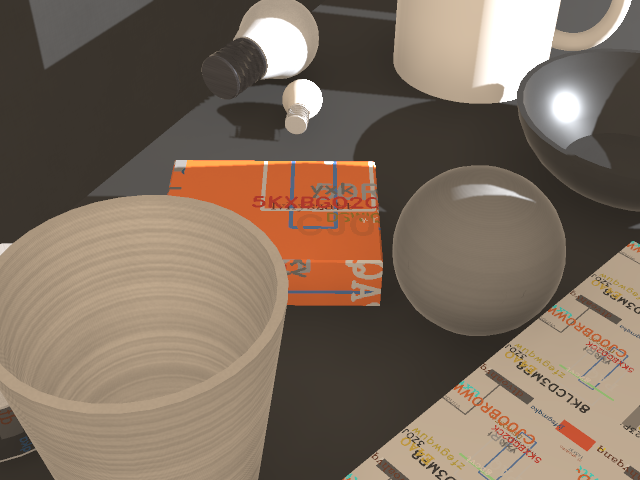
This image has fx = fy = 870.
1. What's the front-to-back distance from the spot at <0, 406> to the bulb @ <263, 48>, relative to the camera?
18.5 cm
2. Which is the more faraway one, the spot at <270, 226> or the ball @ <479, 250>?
the spot at <270, 226>
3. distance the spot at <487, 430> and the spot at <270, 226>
13.0 cm
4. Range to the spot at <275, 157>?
44.5 cm
